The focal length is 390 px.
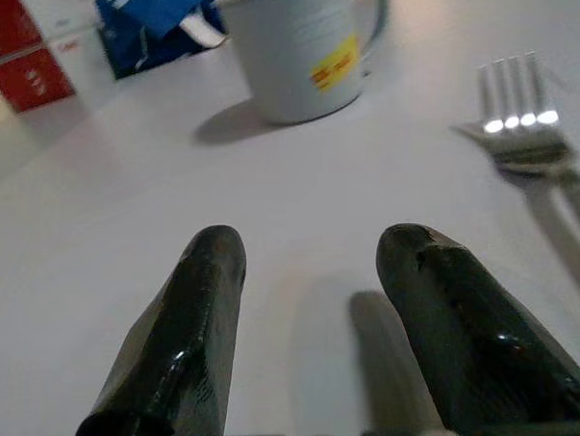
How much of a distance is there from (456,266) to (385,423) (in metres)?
0.042

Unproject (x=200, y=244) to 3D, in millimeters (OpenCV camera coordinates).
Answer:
(-20, 6, 88)

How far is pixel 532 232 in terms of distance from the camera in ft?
0.394

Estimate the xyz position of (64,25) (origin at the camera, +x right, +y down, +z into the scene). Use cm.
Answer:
(-41.7, -35.7, 70.8)

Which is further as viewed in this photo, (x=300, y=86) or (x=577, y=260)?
(x=300, y=86)

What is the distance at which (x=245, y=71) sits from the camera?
9.51 inches

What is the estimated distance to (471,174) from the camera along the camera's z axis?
150 mm

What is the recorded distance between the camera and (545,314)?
0.099 m

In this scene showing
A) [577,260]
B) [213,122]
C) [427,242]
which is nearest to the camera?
[427,242]

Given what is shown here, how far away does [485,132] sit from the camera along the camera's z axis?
0.164 meters

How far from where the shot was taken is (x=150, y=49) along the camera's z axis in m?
0.732

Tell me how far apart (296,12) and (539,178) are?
0.147 meters

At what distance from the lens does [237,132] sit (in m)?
0.262

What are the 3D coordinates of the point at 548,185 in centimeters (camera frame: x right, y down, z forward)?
(8.9, -1.1, 13.3)

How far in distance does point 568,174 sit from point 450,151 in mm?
45

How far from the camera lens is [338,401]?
0.097 metres

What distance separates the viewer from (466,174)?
0.151 metres

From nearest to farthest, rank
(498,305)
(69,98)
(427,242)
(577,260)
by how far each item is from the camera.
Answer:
(498,305) < (427,242) < (577,260) < (69,98)

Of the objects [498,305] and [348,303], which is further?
[348,303]

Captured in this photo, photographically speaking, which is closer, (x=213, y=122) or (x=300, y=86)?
(x=300, y=86)

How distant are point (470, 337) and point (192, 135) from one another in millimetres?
257

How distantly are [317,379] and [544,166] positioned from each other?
0.353ft
